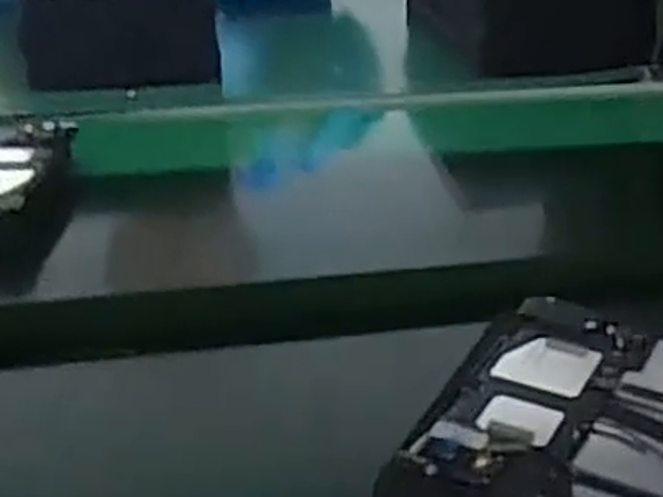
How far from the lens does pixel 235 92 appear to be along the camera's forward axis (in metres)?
1.200

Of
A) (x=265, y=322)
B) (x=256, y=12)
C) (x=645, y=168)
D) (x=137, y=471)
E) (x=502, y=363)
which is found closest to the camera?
(x=502, y=363)

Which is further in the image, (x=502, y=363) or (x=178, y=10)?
(x=178, y=10)

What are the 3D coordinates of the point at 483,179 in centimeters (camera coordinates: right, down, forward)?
(15.0, -6.8, 101.3)

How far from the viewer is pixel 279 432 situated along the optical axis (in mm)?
926

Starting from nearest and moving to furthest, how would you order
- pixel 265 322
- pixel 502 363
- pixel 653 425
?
pixel 653 425, pixel 502 363, pixel 265 322

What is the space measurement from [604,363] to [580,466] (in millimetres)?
76

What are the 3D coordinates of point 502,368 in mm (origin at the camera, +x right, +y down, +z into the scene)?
(77, 54, 460)

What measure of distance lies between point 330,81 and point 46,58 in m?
0.404

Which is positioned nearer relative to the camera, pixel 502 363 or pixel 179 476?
pixel 502 363

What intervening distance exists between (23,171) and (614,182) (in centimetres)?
55.6

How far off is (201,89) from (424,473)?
2.004 ft

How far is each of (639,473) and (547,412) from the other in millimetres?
50

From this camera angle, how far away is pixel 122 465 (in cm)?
87.0

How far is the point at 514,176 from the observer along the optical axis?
3.305 feet

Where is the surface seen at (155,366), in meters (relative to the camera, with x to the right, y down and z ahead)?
(-0.143, 0.097, 0.884)

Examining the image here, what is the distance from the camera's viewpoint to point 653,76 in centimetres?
89.3

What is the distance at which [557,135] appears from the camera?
976mm

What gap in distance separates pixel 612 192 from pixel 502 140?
0.121 meters

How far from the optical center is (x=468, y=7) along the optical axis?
0.904 meters

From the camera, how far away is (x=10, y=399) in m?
0.819

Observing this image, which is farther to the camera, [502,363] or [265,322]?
[265,322]

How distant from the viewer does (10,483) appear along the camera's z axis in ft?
2.680
